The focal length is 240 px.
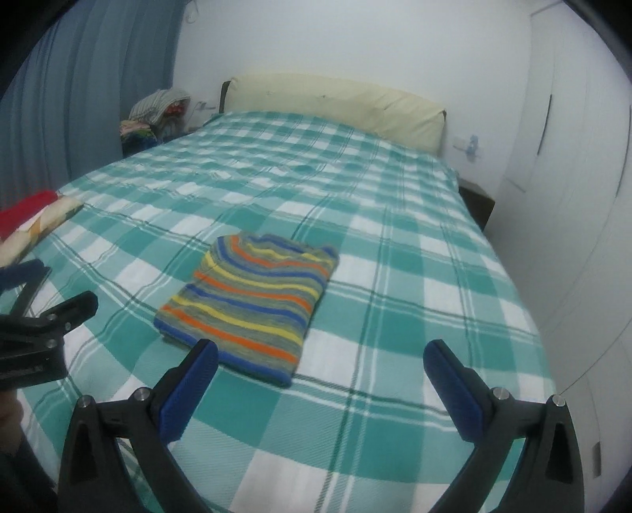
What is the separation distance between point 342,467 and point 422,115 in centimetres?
170.4

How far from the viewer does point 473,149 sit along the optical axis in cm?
136.2

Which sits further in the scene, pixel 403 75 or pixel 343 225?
pixel 403 75

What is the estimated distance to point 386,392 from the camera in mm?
249

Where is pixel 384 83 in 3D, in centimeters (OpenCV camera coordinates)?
(45.1, -131.2, 126.5)

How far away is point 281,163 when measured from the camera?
37.08 inches

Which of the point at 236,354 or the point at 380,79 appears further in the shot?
the point at 380,79

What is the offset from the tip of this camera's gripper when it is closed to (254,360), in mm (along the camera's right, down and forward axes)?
(-74, 63, 128)

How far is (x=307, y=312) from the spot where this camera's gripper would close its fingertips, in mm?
199

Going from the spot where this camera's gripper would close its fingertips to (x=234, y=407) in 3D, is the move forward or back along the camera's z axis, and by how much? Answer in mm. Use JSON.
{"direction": "forward", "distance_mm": 86}

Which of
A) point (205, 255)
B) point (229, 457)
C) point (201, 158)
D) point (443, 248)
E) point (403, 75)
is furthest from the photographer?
point (403, 75)

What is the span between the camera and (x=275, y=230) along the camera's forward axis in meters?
0.479

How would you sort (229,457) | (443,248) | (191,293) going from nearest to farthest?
1. (229,457)
2. (191,293)
3. (443,248)

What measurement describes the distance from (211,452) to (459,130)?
1.997 metres

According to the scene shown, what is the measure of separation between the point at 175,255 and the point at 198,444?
321 millimetres

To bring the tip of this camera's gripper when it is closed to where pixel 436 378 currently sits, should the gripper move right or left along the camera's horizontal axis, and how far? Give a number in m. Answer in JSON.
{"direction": "right", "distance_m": 0.049}

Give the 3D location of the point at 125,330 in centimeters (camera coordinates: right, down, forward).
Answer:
(-26.6, 7.9, 25.0)

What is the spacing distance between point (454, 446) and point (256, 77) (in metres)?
2.074

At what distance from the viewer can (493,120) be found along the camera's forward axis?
1.178m

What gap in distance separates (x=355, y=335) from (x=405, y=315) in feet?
0.301

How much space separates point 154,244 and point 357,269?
1.278 feet

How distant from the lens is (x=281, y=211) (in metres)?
0.542

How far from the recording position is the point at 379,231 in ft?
1.736

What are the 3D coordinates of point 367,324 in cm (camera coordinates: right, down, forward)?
(6.7, 7.1, 32.6)

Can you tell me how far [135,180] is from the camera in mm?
650

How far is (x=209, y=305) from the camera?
1.006 ft
